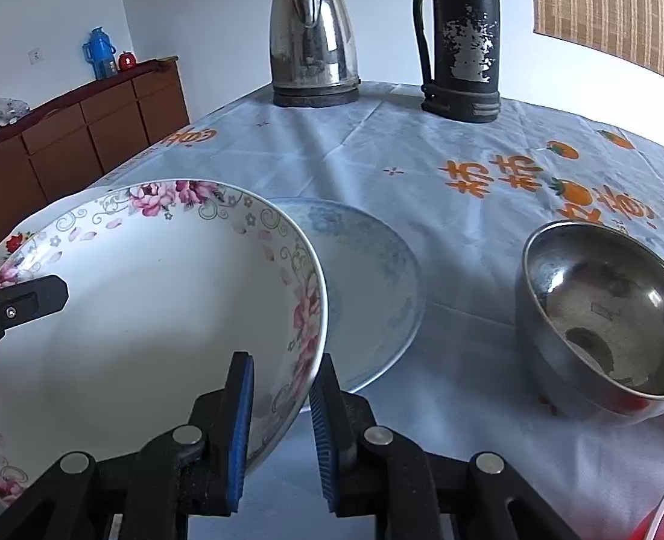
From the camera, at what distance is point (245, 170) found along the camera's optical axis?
0.393 metres

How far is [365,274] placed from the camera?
0.238m

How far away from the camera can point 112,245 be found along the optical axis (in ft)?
0.571

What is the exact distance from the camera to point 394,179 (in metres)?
0.363

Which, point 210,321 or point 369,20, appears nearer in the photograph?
point 210,321

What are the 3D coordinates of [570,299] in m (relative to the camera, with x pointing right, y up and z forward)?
(0.145, -0.018, 0.190)

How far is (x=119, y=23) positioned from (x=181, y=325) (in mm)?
2853

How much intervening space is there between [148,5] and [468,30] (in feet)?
8.046

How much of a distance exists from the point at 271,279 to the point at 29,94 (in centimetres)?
245.3

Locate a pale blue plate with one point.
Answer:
[369,274]

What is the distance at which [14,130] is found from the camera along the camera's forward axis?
4.045 feet

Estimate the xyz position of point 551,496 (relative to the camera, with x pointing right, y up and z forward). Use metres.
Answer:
(0.110, -0.106, 0.130)

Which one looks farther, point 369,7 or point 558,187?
point 369,7

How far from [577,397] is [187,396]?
0.168 meters

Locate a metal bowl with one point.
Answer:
[611, 323]

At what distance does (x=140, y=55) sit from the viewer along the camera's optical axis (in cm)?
211.4

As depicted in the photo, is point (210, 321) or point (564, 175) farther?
point (564, 175)

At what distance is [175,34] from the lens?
1.913 metres

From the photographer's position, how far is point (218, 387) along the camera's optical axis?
0.431ft
